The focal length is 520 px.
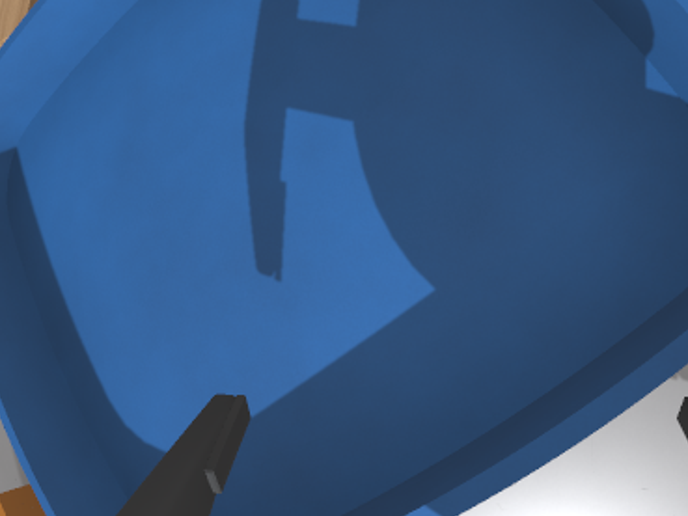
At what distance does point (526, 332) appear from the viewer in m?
0.129

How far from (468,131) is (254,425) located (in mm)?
109

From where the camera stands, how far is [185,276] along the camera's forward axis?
16.7 cm

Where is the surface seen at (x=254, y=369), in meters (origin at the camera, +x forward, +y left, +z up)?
(0.157, 0.028, -0.034)

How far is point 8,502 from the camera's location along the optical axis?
18.2cm

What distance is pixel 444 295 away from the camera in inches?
5.39

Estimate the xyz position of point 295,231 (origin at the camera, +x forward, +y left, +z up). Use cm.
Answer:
(15.3, 1.4, 0.8)

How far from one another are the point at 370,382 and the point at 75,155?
14.7 cm

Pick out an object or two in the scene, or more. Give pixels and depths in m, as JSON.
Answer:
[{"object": "tray", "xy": [355, 183], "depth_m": 0.147}]

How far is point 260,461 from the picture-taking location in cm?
15.6

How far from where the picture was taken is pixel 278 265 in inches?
6.10

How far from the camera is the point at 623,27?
118 millimetres

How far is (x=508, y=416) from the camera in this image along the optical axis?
0.425 feet
